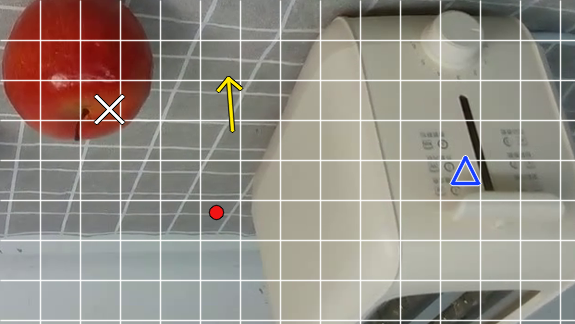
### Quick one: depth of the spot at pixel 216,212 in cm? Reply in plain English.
The spot at pixel 216,212 sits 74.6 centimetres from the camera.

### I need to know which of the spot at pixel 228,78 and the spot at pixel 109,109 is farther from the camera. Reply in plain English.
Looking at the spot at pixel 228,78 and the spot at pixel 109,109, the one further back is the spot at pixel 228,78.

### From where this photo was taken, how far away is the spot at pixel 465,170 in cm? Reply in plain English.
The spot at pixel 465,170 sits 44.2 centimetres from the camera.

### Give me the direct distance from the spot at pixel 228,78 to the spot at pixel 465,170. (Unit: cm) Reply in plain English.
distance from the spot at pixel 228,78 to the spot at pixel 465,170 is roughly 17.9 centimetres

